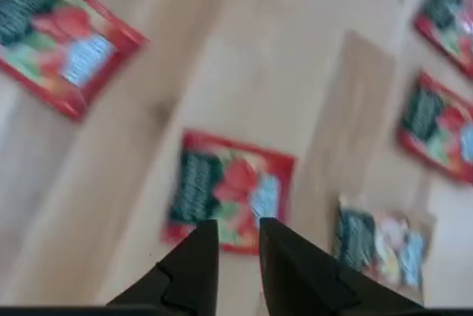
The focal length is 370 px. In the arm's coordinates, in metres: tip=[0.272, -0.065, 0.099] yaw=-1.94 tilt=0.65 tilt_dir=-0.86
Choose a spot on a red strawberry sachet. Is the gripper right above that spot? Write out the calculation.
Red strawberry sachet: at (44, 32)
Spot straight below the gripper: (164, 244)
Offset right in the picture ≈ -0.070 m
Offset up in the picture ≈ 0.112 m
Picture right, in the arm's axes = (cos(yaw), sin(yaw)) = (cos(-1.94), sin(-1.94)) = (-0.361, -0.933)
Picture up, in the arm's axes = (-sin(yaw), cos(yaw)) = (0.933, -0.361)
Move = offset right × picture right + offset up × picture up = -0.070 × (-0.361, -0.933) + 0.112 × (0.933, -0.361) = (0.130, 0.025) m
New position = tip + move = (0.272, -0.065) + (0.130, 0.025) = (0.402, -0.040) m
Distance to move = √(0.130² + 0.025²) = 0.132 m
Lined up (within 0.02 m)? 0.132 ≥ 0.02, so no
